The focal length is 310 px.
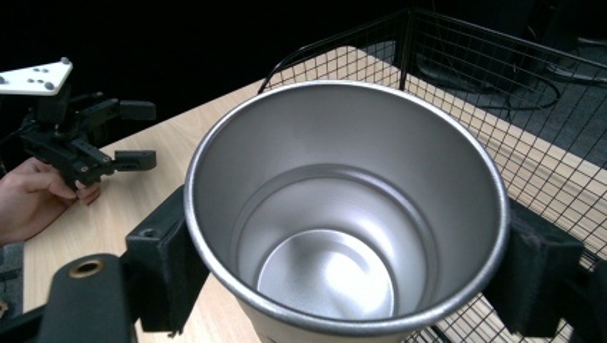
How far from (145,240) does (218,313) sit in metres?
0.26

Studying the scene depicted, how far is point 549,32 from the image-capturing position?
52.19 inches

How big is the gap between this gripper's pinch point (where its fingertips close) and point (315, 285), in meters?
0.04

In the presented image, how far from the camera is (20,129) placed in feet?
0.99

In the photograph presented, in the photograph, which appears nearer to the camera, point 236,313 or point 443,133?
point 443,133

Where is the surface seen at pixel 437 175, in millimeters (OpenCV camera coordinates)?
(40, 1, 94)

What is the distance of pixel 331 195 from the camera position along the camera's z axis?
0.13 metres

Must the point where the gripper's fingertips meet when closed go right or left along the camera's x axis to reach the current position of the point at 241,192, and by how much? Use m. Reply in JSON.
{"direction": "left", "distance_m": 0.028}

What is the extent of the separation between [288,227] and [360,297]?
0.04m

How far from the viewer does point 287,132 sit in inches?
4.01

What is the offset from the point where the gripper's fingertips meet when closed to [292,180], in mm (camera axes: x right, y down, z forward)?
(-13, -3, 6)

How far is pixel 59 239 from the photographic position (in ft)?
1.21

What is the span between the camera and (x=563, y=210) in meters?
0.32

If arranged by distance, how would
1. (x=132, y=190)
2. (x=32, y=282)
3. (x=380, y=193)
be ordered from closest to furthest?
(x=380, y=193) < (x=32, y=282) < (x=132, y=190)

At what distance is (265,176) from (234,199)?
0.052 feet

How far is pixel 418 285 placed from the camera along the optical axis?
0.326 ft

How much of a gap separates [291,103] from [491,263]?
6.7 centimetres

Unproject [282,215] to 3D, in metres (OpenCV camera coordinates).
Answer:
(-0.008, 0.018, 0.125)

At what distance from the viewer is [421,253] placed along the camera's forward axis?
0.10 meters

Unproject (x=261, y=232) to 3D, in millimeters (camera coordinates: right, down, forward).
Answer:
(-16, 23, 119)

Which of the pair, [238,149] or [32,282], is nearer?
[238,149]

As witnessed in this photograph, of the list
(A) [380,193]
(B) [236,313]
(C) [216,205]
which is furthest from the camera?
(B) [236,313]

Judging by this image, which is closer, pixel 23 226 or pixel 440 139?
pixel 440 139

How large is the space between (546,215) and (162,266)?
1.260 feet

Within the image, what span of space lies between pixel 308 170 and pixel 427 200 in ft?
0.14

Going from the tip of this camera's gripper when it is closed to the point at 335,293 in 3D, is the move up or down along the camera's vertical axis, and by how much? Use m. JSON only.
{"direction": "down", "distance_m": 0.039}

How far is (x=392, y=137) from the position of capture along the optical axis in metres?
0.10
